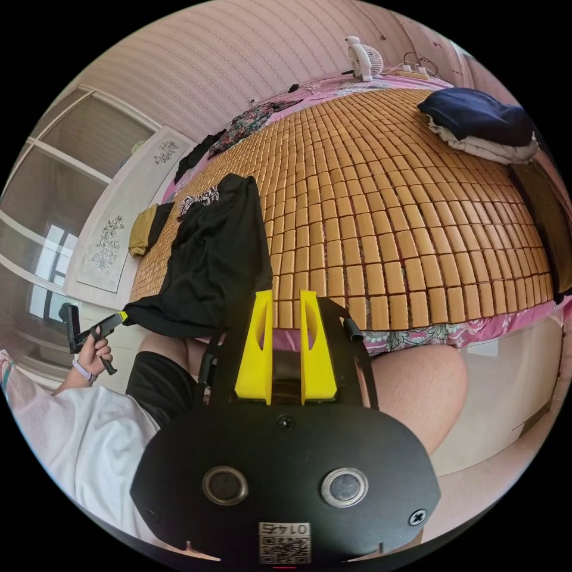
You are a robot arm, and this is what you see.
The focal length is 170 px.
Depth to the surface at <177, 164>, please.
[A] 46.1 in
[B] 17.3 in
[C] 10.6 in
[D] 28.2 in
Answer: A
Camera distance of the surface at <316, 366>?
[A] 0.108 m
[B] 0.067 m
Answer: B
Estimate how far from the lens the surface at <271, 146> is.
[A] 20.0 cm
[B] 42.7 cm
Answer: B
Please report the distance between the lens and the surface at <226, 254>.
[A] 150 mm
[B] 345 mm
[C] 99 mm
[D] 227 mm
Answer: B
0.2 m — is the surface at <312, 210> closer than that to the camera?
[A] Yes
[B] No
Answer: B
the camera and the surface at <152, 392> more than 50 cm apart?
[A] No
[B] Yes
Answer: A
